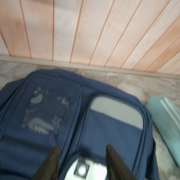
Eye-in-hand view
what's the forward distance to the light-blue pouch near [175, 124] from the fingertips along the tool axis 16.7 centimeters ahead.
Give me the side offset to the light-blue pouch near [175, 124], measured from the fingertips. Probably 28.4 centimeters right.
